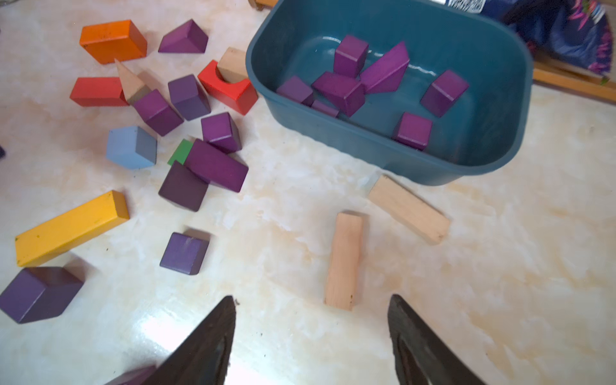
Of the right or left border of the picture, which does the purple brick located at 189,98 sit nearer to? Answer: left
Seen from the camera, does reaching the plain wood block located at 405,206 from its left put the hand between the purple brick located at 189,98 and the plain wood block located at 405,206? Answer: yes
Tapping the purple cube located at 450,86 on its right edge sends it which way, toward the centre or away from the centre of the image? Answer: toward the centre
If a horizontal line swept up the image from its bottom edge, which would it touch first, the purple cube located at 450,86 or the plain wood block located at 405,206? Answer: the plain wood block
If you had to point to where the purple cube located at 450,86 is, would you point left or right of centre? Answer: right
